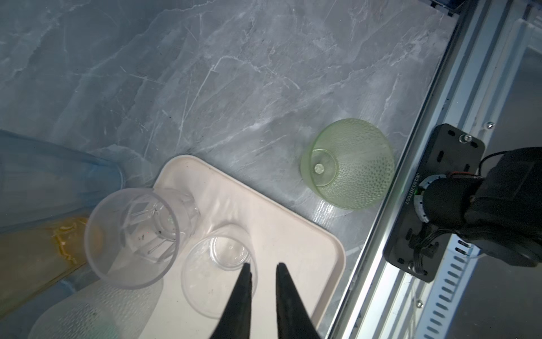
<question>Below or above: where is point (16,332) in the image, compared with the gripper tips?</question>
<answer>In the image, point (16,332) is below the gripper tips.</answer>
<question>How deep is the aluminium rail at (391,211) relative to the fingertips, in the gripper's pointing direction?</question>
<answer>5.9 inches from the fingertips.</answer>
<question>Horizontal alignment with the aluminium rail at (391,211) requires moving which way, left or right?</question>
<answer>Going by the photo, right.</answer>
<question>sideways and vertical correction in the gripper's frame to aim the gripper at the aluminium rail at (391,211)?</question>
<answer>It's 7.2 inches to the right and 3.4 inches down.</answer>
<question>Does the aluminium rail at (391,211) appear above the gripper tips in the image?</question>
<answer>Yes.</answer>
